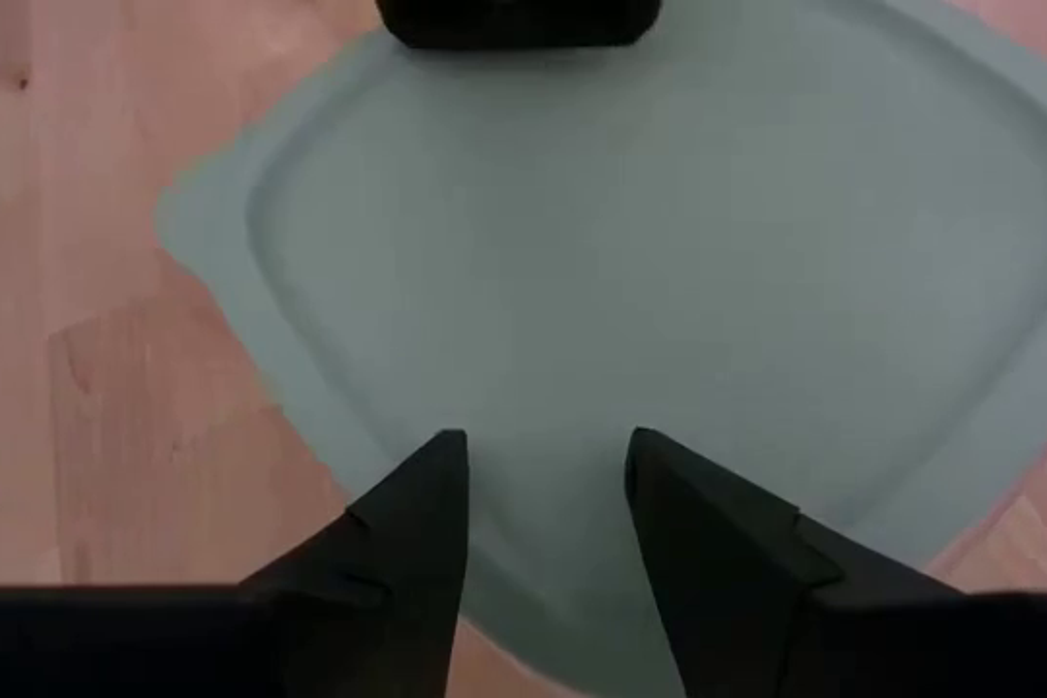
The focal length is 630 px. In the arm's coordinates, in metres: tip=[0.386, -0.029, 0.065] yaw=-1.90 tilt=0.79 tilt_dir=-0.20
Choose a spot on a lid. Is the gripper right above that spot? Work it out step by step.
Lid: at (677, 254)
Where the gripper would land: (552, 487)
Offset right in the image ≈ 0.031 m
Offset up in the image ≈ 0.050 m
Image right, in the arm's axes = (cos(yaw), sin(yaw)) = (cos(-1.90), sin(-1.90)) = (-0.323, -0.946)
Image up, in the arm's axes = (-sin(yaw), cos(yaw)) = (0.946, -0.323)
Move = offset right · image right + offset up · image up = 0.031 · (-0.323, -0.946) + 0.050 · (0.946, -0.323) = (0.037, -0.045) m
Goal = tip + move = (0.386, -0.029) + (0.037, -0.045) = (0.423, -0.074) m
Distance to move = √(0.037² + (-0.045)²) = 0.058 m
Lined up (within 0.02 m)? 0.058 ≥ 0.02, so no
